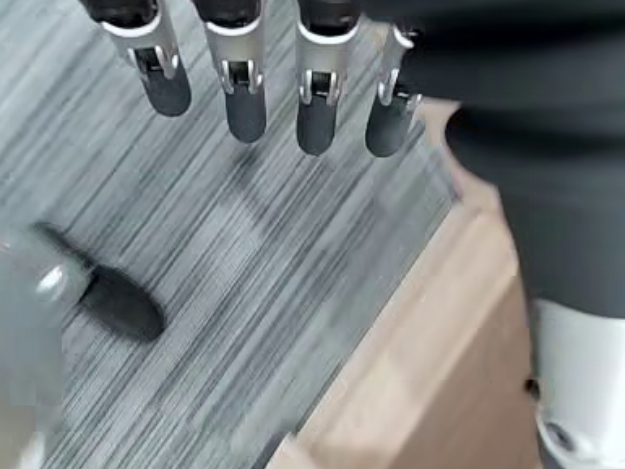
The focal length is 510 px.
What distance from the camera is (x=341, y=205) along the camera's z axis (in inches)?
26.08

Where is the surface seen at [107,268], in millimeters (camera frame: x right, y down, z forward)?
(-235, 39, 564)

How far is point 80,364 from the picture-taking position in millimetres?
555

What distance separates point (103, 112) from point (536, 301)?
0.58 meters

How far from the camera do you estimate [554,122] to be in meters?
0.05

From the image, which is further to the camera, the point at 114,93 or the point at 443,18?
the point at 114,93

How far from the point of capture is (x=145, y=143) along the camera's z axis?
57.5cm

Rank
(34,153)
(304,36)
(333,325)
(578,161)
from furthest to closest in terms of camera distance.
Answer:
(333,325) → (34,153) → (304,36) → (578,161)

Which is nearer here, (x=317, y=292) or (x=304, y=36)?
(x=304, y=36)

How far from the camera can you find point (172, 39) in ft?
0.49

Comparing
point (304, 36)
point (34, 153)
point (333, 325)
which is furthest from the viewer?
point (333, 325)

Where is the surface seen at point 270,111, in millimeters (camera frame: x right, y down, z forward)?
(-52, -149, 627)

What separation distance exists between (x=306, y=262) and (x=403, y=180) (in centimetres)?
17.2

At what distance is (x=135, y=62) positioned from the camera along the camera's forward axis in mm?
150

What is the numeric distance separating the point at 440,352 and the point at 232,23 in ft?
1.92

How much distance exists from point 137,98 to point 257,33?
464mm

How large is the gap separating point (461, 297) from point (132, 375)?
1.400 ft

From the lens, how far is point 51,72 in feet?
1.77

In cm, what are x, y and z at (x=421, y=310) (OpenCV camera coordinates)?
(13.8, 9.8, 65.0)

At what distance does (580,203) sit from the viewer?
0.167 ft

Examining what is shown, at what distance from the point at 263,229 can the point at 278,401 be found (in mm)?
223

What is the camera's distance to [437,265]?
0.67 meters
